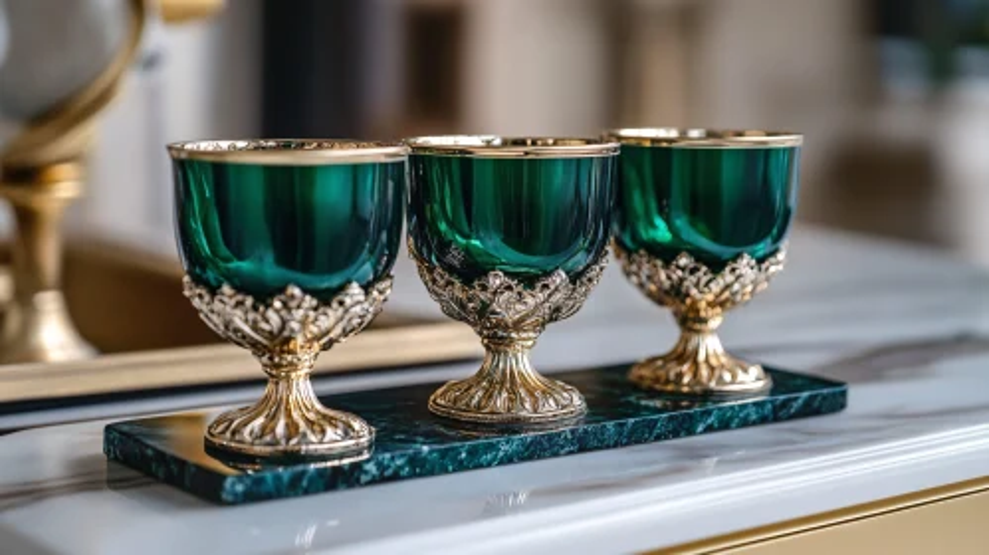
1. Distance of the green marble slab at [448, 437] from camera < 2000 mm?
Yes.
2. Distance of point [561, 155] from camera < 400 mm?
No.
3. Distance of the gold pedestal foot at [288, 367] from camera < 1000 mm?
Yes.
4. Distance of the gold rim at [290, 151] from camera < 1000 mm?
Yes.
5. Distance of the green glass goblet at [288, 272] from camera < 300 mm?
No.
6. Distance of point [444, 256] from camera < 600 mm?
No.
